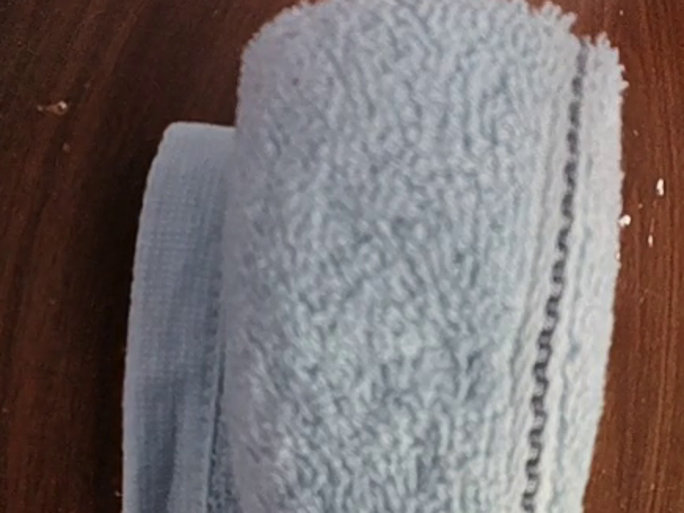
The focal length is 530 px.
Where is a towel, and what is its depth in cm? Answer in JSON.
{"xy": [424, 174], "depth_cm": 5.1}
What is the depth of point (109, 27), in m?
0.086
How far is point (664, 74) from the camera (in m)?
0.195
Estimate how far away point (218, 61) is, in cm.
9.8
